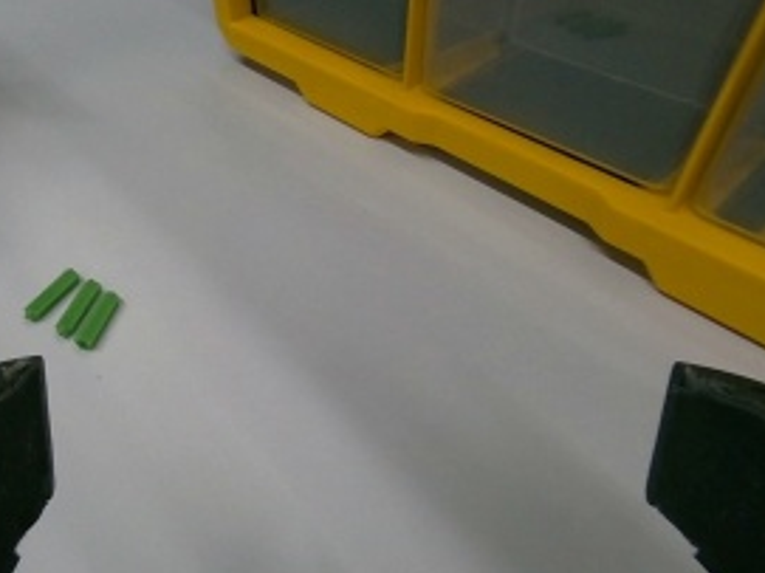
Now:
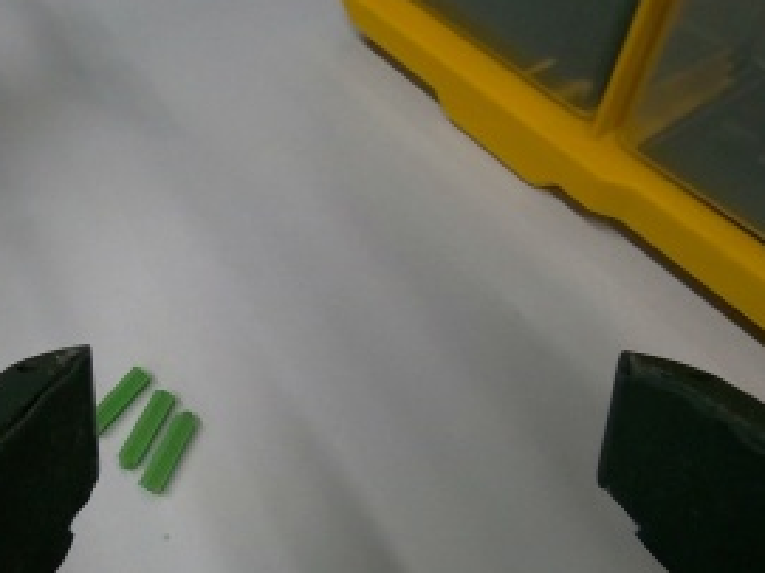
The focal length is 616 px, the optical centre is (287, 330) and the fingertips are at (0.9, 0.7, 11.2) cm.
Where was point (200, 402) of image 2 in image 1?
[122, 289]
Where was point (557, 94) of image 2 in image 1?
[380, 66]
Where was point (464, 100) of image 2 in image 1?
[318, 84]
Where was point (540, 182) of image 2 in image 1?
[377, 131]
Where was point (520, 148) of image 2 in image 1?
[360, 108]
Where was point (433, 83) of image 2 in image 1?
[294, 77]
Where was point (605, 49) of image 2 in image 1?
[401, 25]
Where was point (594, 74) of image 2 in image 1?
[398, 47]
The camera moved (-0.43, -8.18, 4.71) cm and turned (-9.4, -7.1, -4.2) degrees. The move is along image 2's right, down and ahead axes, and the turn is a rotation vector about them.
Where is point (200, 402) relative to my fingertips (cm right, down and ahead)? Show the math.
In image 1: (122, 289)
Lens distortion: small
With the camera's turn undone = (122, 289) rotated by (9.4, 7.1, 4.2) degrees = (206, 178)
Disparity in y = 178 - 402 = -224 px
Pixels from centre = 178 - 330 = -152 px
Depth = (focal length × move down - pixels from centre × move ahead) / disparity = (616 × (-8.18) - (-152) × 4.71) / (-224) = (-5038.88 - (-715.92)) / (-224) = -4322.96 / (-224) = 19.3 cm
Right of the camera = (x - centre x) × depth / focal length = (200 - 287) × 19.3 / 616 = -2.7 cm
Down from the camera = (y - centre y) × depth / focal length = (402 - 330) × 19.3 / 616 = 2.3 cm
From the fingertips = (right, down, depth) - fingertips = (-2.7, 2.3, 19.3) - (0.9, 0.7, 11.2) = (-3.6, 1.6, 8.1) cm
Between the fingers? no
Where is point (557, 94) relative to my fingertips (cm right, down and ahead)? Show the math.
In image 1: (380, 66)
Lens distortion: small
With the camera's turn undone = (380, 66) rotated by (9.4, 7.1, 4.2) degrees = (498, -63)
Disparity in y = -63 - 94 = -157 px
Pixels from centre = -63 - 330 = -393 px
Depth = (focal length × move down - pixels from centre × move ahead) / disparity = (616 × (-8.18) - (-393) × 4.71) / (-157) = (-5038.88 - (-1851.03)) / (-157) = -3187.85 / (-157) = 20.3 cm
Right of the camera = (x - centre x) × depth / focal length = (557 - 287) × 20.3 / 616 = 8.9 cm
Down from the camera = (y - centre y) × depth / focal length = (94 - 330) × 20.3 / 616 = -7.8 cm
From the fingertips = (right, down, depth) - fingertips = (8.9, -7.8, 20.3) - (0.9, 0.7, 11.2) = (8.0, -8.5, 9.1) cm
Between the fingers? no
